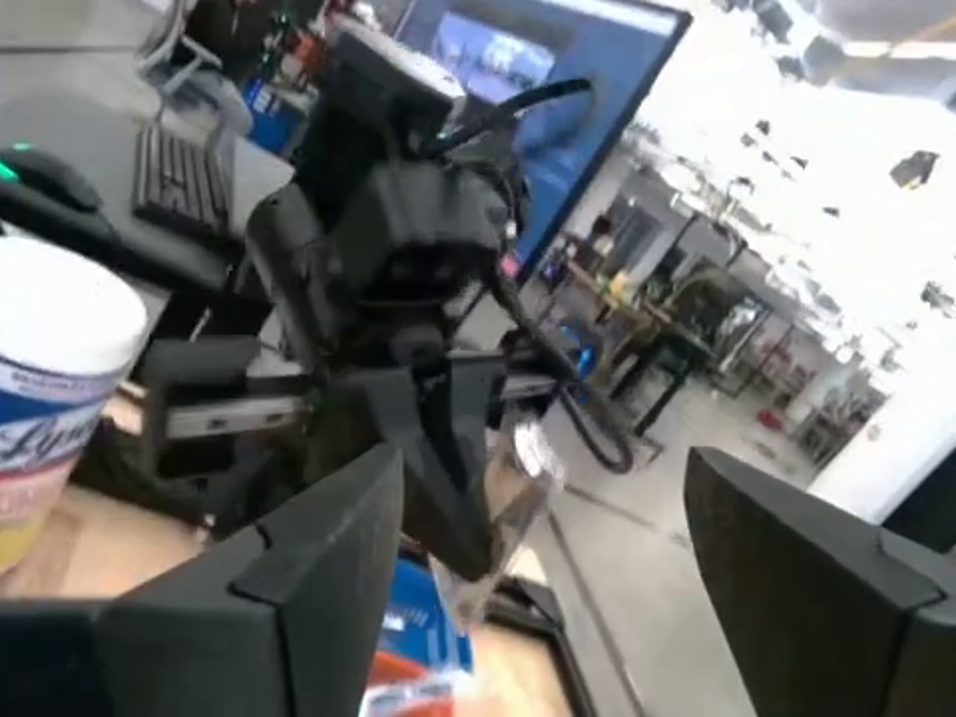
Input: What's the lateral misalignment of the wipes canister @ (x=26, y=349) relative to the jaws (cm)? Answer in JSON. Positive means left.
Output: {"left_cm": 26.5}
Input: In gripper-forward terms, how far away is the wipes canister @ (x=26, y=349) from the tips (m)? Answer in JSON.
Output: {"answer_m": 0.240}
